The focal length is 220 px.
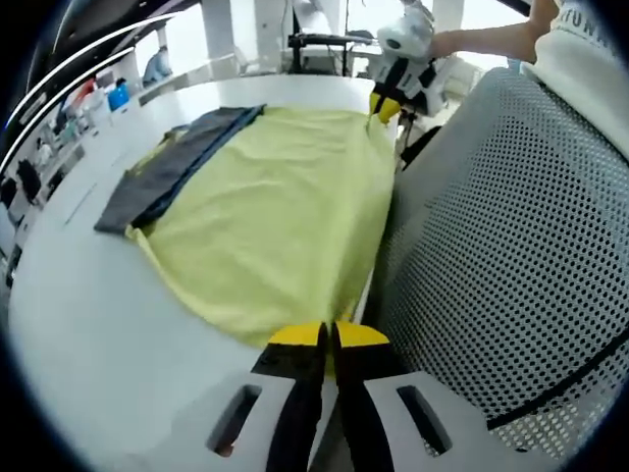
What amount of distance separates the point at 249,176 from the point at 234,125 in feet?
0.479

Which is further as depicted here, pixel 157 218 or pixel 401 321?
pixel 157 218

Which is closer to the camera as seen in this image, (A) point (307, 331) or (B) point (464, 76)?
(A) point (307, 331)

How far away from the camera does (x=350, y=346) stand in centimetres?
8.5

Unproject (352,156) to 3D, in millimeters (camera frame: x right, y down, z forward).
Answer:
(44, -93, 239)

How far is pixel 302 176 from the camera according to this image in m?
0.222

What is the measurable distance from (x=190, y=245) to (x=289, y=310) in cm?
11.1

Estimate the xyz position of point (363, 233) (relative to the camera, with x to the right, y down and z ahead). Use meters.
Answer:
(0.038, -0.002, 0.166)

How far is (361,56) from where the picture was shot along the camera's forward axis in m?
1.424

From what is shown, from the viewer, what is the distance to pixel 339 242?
0.164 meters

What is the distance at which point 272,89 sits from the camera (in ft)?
1.486

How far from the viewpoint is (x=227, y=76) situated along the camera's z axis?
234.4cm

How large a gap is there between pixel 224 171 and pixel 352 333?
22.7 cm

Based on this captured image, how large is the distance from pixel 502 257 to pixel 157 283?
243 mm

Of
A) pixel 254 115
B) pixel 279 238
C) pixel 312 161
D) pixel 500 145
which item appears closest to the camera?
pixel 500 145

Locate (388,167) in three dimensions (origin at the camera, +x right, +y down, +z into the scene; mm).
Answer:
(80, -74, 215)

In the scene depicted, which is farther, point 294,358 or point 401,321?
point 401,321

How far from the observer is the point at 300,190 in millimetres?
209

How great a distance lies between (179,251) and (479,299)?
0.223 m

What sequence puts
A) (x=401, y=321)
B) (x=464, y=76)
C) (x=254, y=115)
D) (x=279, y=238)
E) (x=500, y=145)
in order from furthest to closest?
1. (x=464, y=76)
2. (x=254, y=115)
3. (x=279, y=238)
4. (x=401, y=321)
5. (x=500, y=145)

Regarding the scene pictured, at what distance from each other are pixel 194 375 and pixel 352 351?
11.8cm

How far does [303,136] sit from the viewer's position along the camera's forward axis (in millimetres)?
277

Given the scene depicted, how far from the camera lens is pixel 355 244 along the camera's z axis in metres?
0.161
